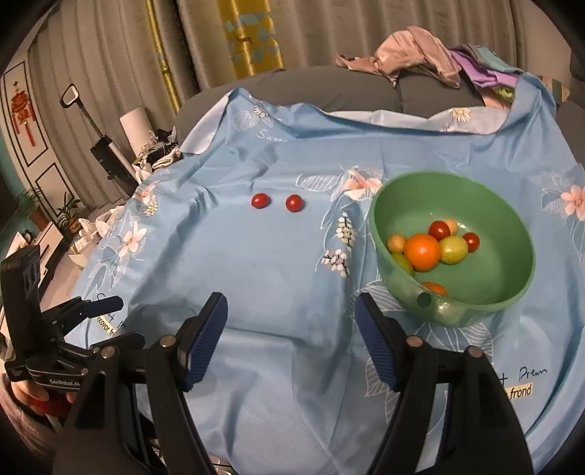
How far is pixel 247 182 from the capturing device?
39.9 cm

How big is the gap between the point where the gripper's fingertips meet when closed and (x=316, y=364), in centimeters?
7.6

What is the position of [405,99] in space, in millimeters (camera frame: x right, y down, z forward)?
(306, -383, 471)

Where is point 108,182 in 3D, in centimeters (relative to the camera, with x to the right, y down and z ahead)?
(-168.0, -50.8, 146.8)

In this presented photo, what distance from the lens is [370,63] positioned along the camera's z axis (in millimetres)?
501

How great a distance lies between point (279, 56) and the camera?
2.649 ft

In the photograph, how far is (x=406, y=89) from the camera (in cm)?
46.0

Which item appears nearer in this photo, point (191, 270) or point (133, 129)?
point (191, 270)

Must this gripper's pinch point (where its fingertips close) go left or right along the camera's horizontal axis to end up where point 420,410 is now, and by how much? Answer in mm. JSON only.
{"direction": "right", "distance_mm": 34}

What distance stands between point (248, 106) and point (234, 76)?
57.3 cm

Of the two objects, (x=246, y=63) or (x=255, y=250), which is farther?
(x=246, y=63)

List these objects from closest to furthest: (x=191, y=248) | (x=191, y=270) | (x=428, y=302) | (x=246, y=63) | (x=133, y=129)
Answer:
(x=428, y=302) → (x=191, y=270) → (x=191, y=248) → (x=246, y=63) → (x=133, y=129)

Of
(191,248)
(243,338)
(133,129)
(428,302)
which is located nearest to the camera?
(428,302)

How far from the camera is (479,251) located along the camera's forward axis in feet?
0.74

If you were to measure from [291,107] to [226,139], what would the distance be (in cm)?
20.5

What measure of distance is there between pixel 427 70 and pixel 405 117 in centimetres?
19.1

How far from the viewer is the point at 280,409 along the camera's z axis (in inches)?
6.32

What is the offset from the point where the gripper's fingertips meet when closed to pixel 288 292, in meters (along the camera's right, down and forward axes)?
(-0.008, 0.026, 0.128)

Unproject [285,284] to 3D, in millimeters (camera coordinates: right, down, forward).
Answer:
(-10, 55, 266)

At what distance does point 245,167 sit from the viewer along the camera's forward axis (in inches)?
17.49

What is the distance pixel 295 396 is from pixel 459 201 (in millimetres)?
309

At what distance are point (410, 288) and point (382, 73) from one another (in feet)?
2.03

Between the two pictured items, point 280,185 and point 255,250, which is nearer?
point 255,250

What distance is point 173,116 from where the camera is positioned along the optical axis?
3.486 feet

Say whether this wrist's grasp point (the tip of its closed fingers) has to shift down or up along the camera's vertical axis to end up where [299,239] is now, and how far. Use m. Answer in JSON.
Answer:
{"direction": "up", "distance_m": 0.035}

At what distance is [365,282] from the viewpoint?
24.4cm

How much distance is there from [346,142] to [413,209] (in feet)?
1.03
